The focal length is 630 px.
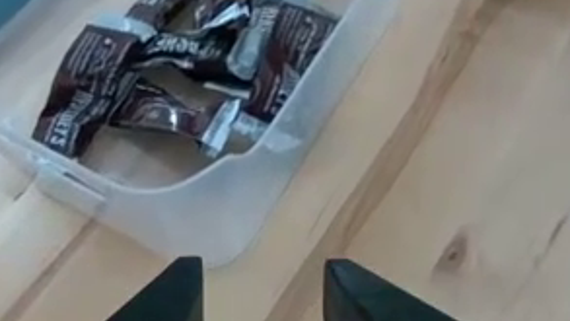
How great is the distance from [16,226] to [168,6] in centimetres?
13.2

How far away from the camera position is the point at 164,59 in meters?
0.30

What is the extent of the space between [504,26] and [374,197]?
0.11 meters

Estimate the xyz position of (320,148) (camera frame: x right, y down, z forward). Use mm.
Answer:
(14, -5, 286)

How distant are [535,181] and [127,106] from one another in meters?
0.18

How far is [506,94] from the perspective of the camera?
0.957 ft

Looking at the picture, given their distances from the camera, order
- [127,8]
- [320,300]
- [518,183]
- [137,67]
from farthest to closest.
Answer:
[127,8], [137,67], [518,183], [320,300]

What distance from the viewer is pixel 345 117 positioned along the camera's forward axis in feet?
0.96

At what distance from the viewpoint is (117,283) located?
0.26m

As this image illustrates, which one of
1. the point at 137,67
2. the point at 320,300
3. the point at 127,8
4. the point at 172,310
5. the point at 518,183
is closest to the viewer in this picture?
the point at 172,310

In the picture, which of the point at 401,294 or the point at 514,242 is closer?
the point at 401,294

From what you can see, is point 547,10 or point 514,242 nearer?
point 514,242

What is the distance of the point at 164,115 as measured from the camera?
280mm

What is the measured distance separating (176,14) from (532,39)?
6.72 inches

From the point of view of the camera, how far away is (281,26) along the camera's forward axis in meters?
0.30

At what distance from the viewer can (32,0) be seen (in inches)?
14.09

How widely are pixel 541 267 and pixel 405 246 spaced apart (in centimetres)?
5.0

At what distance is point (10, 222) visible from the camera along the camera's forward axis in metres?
0.28

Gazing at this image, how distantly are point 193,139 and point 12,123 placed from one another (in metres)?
0.11

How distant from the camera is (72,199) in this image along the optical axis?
0.27m

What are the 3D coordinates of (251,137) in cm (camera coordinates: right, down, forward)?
(-1.5, -1.0, 26.9)

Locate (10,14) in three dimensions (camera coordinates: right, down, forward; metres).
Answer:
(-0.159, -0.085, 0.351)

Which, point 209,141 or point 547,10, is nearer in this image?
point 209,141
